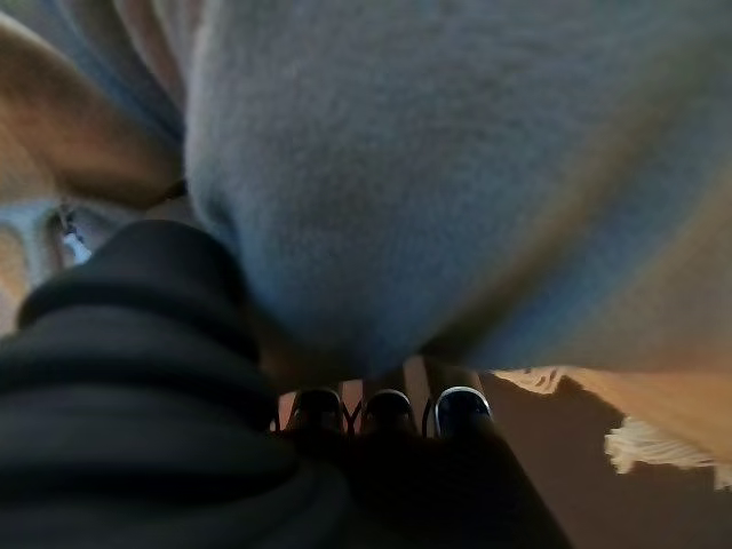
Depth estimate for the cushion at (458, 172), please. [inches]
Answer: 2.3 inches
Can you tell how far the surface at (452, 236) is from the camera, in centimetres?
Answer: 6.6 centimetres
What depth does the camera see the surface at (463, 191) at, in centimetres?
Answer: 6.1 centimetres
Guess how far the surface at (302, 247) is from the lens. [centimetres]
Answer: 7.2 centimetres
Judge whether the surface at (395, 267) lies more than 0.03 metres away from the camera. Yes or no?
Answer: yes
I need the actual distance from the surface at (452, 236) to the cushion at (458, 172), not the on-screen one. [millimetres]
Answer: 12 millimetres
